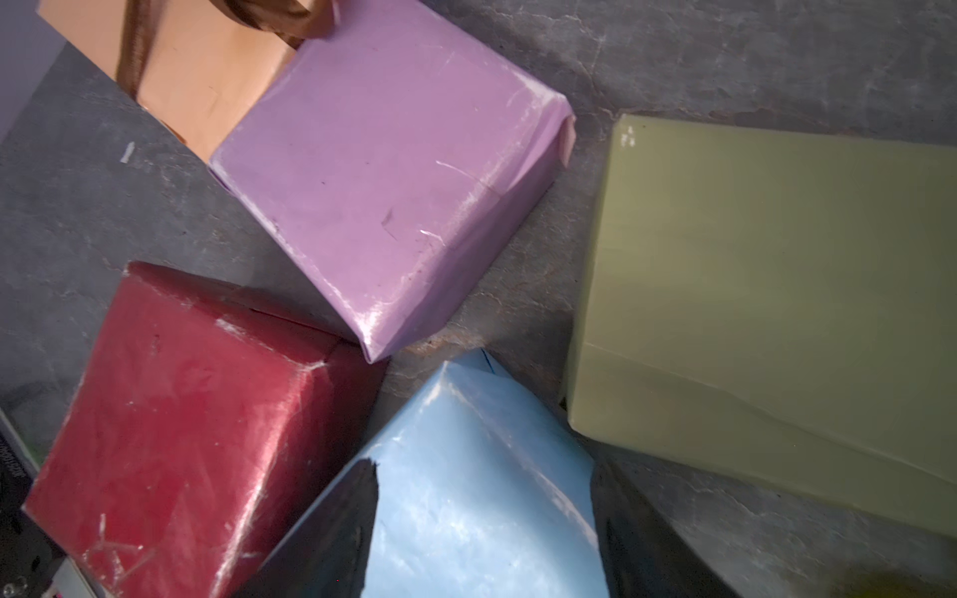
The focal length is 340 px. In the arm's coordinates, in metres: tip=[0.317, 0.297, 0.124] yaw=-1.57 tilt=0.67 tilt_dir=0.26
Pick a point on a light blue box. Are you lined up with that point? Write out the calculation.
Light blue box: at (466, 543)
Going straight down, the gripper lands at: (500, 450)
Error right in the picture ≈ -0.013 m
Error up in the picture ≈ -0.031 m
Picture right, in the arm's axes = (cos(yaw), sin(yaw)) = (cos(-1.57), sin(-1.57)) = (0.001, -1.000)
Picture up, in the arm's axes = (-sin(yaw), cos(yaw)) = (1.000, 0.001)
Move = error right * picture right + error up * picture up = -0.013 * (0.001, -1.000) + (-0.031) * (1.000, 0.001) = (-0.031, 0.013) m
New position = tip + move = (0.317, 0.297) + (-0.031, 0.013) = (0.286, 0.310) m
Distance to move = sqrt((-0.031)^2 + 0.013^2) = 0.034 m
Lined up (within 0.02 m)? 0.034 >= 0.02, so no
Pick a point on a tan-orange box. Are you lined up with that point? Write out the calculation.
Tan-orange box: at (207, 77)
Going straight down, the gripper lands at: (500, 450)
Error right in the picture ≈ -0.178 m
Error up in the picture ≈ 0.185 m
Picture right, in the arm's axes = (cos(yaw), sin(yaw)) = (cos(-1.57), sin(-1.57)) = (0.001, -1.000)
Picture up, in the arm's axes = (-sin(yaw), cos(yaw)) = (1.000, 0.001)
Move = error right * picture right + error up * picture up = -0.178 * (0.001, -1.000) + 0.185 * (1.000, 0.001) = (0.185, 0.178) m
New position = tip + move = (0.317, 0.297) + (0.185, 0.178) = (0.502, 0.475) m
Distance to move = sqrt(0.185^2 + 0.178^2) = 0.257 m
Lined up (within 0.02 m)? 0.257 >= 0.02, so no
